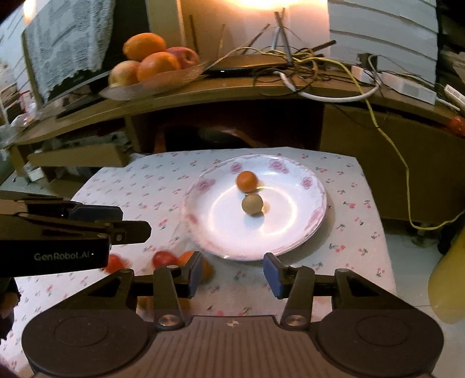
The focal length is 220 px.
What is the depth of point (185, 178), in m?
0.370
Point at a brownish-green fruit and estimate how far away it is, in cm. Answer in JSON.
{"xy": [252, 204], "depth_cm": 26.3}
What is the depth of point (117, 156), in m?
0.420
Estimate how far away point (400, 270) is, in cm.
44.6
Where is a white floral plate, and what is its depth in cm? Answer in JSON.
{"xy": [291, 233], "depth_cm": 24.1}
